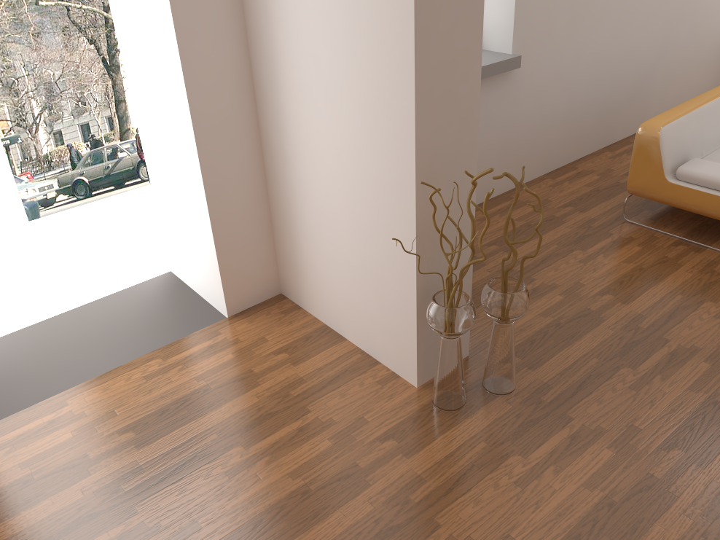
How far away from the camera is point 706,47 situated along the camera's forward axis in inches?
236

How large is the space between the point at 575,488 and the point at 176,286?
2.68 metres

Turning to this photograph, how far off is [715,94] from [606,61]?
0.91 m

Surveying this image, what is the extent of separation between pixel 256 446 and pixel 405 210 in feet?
3.80

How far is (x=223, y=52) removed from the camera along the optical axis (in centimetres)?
296

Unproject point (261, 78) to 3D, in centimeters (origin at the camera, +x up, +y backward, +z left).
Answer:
(90, -304, 46)

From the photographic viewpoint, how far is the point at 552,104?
4757 millimetres

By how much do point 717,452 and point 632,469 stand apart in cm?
37

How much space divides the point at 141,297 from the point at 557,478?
8.68 feet

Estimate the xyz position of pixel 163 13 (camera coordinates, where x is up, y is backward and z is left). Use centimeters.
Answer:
(111, -280, 85)

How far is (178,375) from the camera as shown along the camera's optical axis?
3.13m

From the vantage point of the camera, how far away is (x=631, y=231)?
415cm

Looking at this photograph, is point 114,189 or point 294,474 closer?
point 294,474

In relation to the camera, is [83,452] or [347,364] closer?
[83,452]

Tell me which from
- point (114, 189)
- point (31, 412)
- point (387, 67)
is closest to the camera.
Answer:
point (387, 67)

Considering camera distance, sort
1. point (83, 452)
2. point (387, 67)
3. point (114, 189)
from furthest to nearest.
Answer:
point (114, 189) > point (83, 452) > point (387, 67)

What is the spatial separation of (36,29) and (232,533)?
3.66 metres

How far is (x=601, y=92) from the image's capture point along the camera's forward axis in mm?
5125

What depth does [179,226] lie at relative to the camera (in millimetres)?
3612

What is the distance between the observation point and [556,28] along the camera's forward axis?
14.6 ft

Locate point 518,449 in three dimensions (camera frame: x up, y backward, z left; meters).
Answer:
(-0.72, -2.61, -0.64)

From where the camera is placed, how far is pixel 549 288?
3620 millimetres
